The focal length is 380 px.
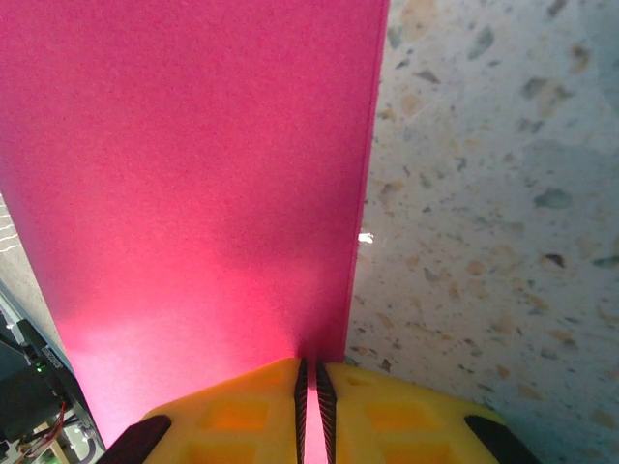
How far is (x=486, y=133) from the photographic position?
4.8 cm

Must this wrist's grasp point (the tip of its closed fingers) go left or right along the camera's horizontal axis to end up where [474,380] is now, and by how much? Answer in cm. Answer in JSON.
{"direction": "right", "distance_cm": 2.7}

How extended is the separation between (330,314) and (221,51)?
53mm

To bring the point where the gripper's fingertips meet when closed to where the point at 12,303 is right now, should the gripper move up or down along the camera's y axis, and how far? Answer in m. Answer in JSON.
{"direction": "down", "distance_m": 0.055}

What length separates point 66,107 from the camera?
7.8cm

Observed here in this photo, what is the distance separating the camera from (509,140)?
0.047m

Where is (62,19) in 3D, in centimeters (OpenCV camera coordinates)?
(-4.6, -4.0, 7.0)

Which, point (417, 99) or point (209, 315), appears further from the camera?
point (209, 315)

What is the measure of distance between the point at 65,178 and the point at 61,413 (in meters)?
0.442

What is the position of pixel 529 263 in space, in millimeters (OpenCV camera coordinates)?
(30, 4, 51)

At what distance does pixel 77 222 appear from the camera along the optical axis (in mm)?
92

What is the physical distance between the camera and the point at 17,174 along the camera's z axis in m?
0.090

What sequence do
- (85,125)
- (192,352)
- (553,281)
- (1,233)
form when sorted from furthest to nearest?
(1,233), (192,352), (85,125), (553,281)

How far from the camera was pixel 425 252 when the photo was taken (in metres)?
0.061

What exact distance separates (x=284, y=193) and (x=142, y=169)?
0.033m

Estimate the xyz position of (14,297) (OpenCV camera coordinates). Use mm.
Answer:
(-365, 76, 462)

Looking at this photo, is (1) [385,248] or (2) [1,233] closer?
(1) [385,248]

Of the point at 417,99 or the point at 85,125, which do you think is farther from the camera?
the point at 85,125

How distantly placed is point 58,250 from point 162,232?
1.34 inches

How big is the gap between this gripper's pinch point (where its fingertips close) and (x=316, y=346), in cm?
1.2

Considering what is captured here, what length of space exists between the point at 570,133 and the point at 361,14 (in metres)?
0.031

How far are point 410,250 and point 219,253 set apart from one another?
0.042 metres

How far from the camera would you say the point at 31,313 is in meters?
0.427

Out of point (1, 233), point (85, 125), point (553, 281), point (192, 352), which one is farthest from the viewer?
point (1, 233)

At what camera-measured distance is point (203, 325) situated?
97 mm

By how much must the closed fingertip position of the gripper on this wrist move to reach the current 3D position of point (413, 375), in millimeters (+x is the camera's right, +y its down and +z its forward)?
(19, -7, -20)

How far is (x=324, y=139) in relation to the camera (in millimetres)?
61
